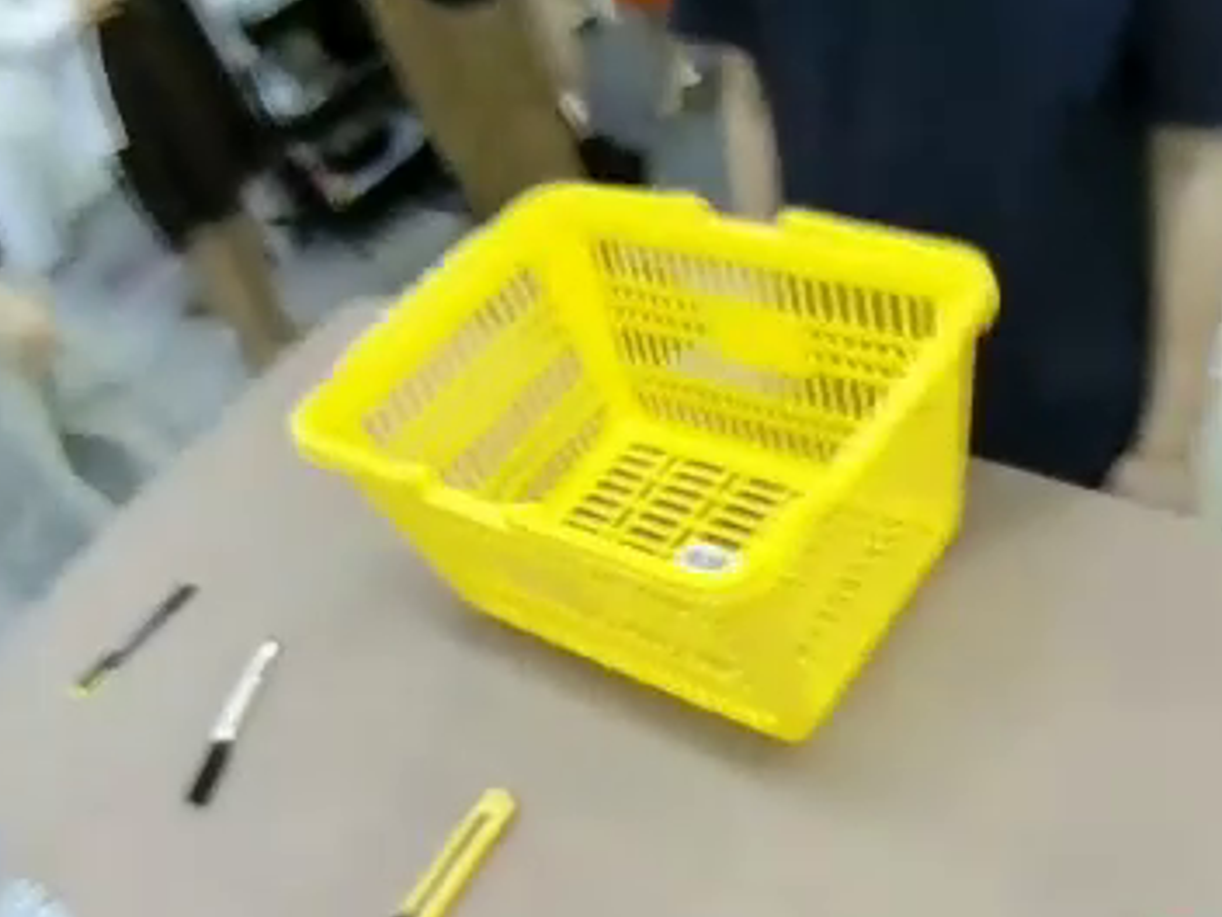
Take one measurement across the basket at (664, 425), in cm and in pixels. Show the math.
True size ≈ 36.9 cm
Opposite edges: (408, 295), (954, 529)
Size in the image = √((954 − 408)² + (529 − 295)²) = 594 px
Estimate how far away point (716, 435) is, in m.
0.875
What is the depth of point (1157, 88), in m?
0.708
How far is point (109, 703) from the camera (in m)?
0.878
